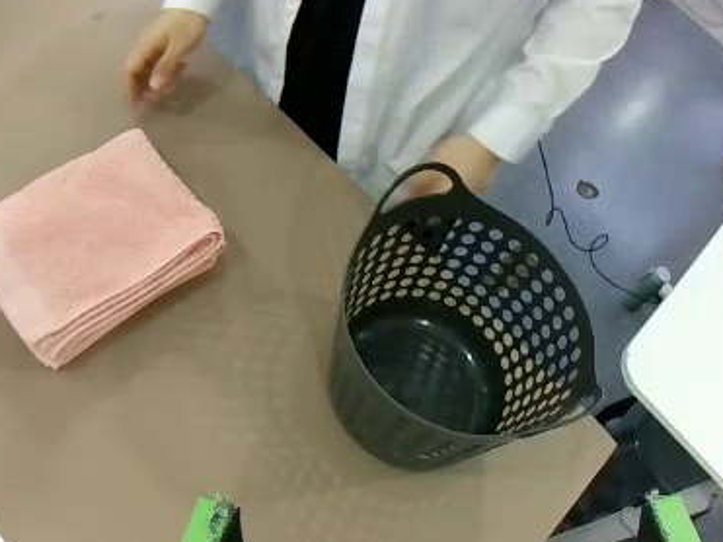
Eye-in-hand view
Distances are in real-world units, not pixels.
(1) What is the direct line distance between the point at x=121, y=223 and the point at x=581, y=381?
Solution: about 50.7cm
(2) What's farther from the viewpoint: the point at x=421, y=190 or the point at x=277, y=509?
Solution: the point at x=421, y=190
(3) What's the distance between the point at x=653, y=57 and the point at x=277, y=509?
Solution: about 271.9cm
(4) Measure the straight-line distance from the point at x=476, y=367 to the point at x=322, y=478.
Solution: about 22.8cm
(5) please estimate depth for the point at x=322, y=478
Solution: about 71.1cm
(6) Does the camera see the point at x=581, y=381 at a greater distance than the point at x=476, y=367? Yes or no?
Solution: no
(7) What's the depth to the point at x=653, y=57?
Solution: about 274.9cm
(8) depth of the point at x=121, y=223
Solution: about 74.4cm
